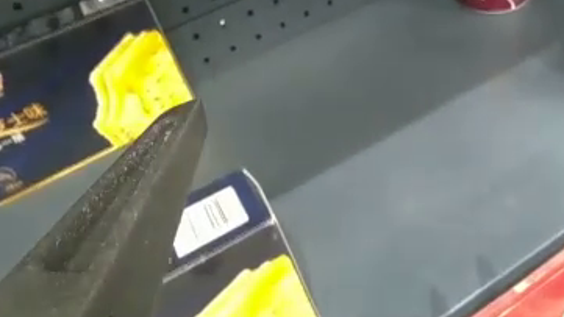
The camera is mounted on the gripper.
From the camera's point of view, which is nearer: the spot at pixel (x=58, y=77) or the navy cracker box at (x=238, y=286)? Going with the navy cracker box at (x=238, y=286).
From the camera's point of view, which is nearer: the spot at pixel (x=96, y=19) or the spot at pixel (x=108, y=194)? Going with the spot at pixel (x=108, y=194).
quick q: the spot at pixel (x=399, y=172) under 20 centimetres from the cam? Nope
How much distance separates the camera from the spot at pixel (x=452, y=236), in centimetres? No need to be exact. Approximately 30 centimetres.
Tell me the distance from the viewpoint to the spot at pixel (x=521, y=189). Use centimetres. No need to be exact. About 31 centimetres from the camera.
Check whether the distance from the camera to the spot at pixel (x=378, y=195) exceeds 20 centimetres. Yep
